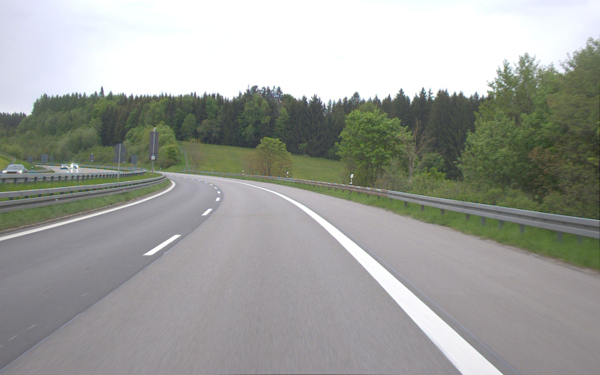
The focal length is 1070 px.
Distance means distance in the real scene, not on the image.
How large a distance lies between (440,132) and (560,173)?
33.7m

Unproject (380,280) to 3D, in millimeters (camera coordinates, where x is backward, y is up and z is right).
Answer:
(-15125, -1360, 1170)

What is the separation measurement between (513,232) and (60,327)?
15.1 metres

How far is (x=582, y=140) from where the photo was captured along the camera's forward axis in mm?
41956

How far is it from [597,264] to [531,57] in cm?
4078

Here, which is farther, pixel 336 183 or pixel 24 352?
pixel 336 183

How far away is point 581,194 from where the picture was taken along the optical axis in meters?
42.2

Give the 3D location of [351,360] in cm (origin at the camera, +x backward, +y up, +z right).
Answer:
(-868, -142, 43)

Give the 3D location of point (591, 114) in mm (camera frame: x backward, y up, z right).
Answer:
(-37721, 2417, 10326)

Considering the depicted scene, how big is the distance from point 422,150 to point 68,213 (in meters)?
48.7

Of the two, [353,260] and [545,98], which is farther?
[545,98]

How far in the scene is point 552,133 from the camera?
4304 centimetres

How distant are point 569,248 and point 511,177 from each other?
95.2 ft

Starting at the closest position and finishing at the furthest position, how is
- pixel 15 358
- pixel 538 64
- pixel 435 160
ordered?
pixel 15 358 < pixel 538 64 < pixel 435 160

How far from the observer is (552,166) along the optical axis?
47.2 m

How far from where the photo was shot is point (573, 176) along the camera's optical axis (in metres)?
43.1

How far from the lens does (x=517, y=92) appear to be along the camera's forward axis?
180ft

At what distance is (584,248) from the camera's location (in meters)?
18.8

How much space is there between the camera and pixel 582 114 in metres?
37.5

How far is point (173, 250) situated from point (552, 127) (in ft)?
102

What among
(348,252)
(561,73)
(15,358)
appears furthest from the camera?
(561,73)

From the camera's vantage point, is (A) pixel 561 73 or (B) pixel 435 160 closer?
(A) pixel 561 73

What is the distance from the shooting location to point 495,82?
55.8m
